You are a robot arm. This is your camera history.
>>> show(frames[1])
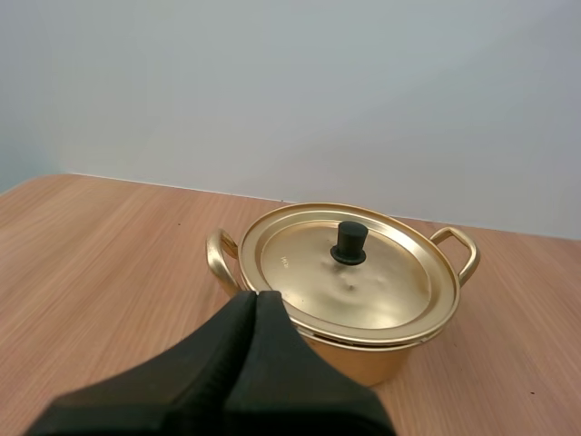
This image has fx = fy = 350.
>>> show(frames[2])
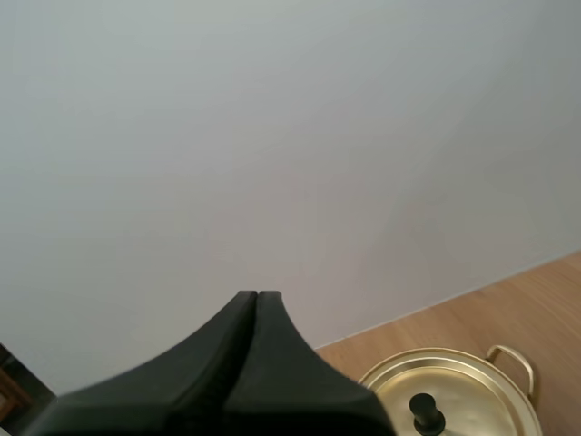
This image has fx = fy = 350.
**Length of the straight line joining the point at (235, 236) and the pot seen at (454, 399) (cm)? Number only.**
30.5

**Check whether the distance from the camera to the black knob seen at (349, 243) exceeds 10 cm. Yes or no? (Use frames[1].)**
Yes.

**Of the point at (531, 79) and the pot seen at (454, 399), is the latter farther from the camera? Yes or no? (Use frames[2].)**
No.

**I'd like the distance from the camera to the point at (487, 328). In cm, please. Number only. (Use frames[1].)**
32.8

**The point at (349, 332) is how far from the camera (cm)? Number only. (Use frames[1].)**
20.9

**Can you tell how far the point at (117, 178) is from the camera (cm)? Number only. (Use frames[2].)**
42.2

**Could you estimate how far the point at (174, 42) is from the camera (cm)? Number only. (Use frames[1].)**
39.9

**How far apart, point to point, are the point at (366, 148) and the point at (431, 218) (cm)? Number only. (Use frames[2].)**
13.8

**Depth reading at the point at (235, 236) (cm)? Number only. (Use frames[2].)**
46.9

